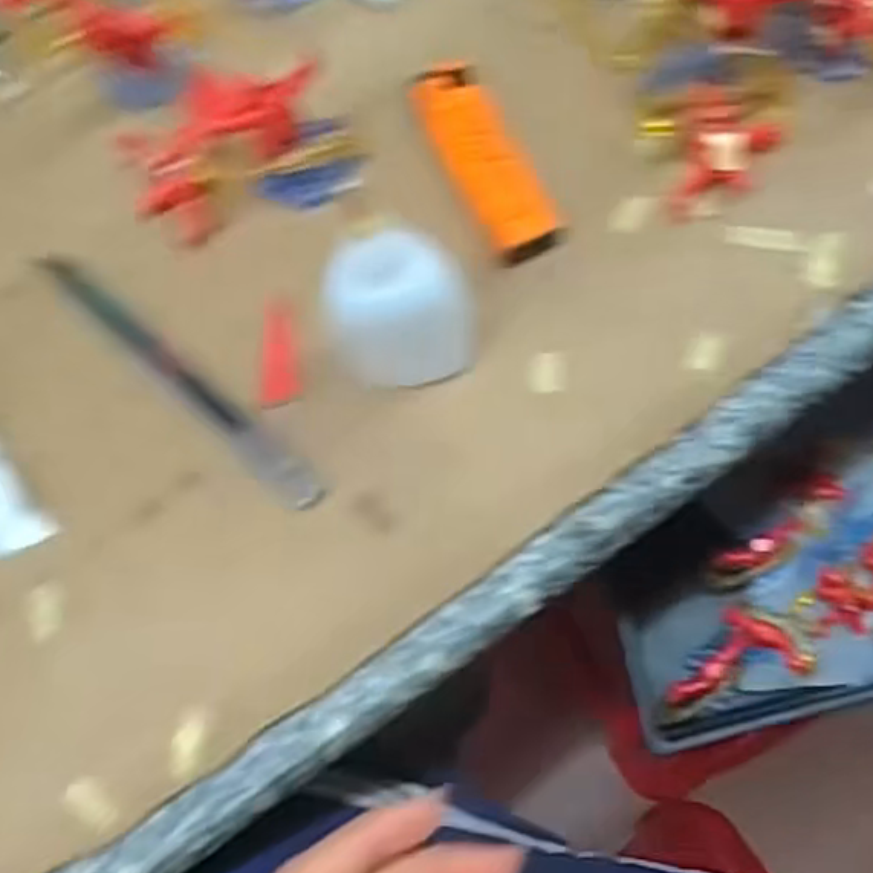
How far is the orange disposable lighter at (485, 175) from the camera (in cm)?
36.6
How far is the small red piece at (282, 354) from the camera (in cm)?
35.4
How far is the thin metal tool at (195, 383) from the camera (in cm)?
35.3
